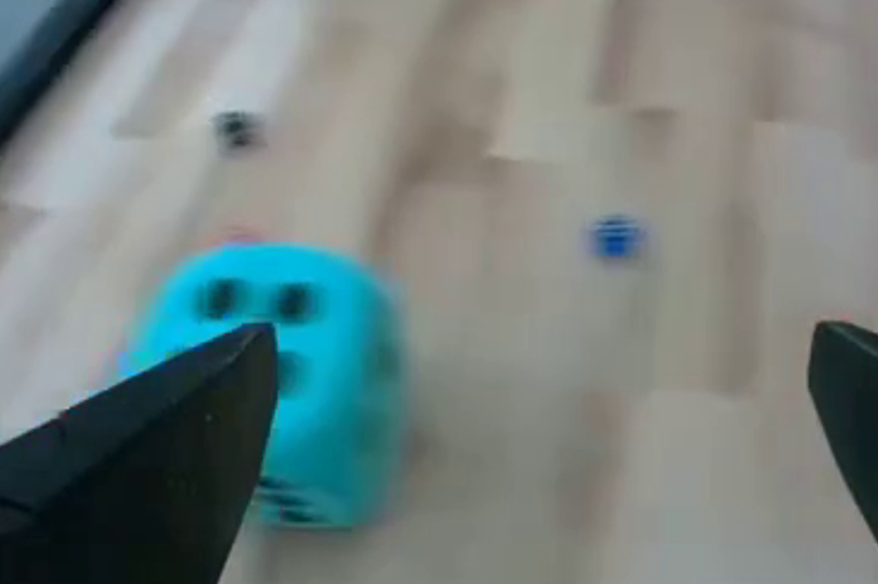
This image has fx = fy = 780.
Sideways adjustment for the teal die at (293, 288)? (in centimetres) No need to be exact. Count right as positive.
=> -7
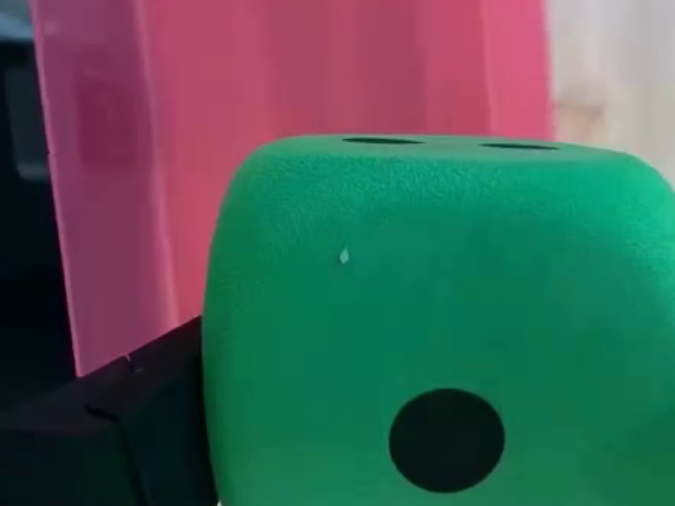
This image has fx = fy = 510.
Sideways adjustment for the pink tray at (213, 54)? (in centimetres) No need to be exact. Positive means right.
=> -10
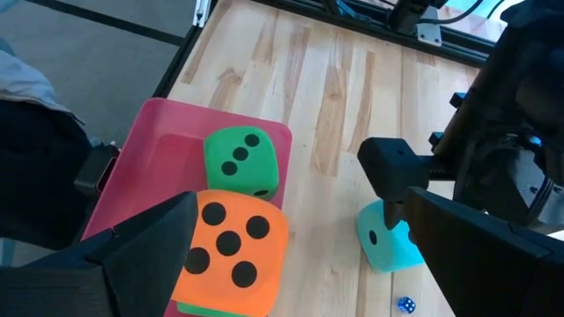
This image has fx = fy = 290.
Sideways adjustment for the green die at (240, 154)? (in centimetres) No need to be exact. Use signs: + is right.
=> -5
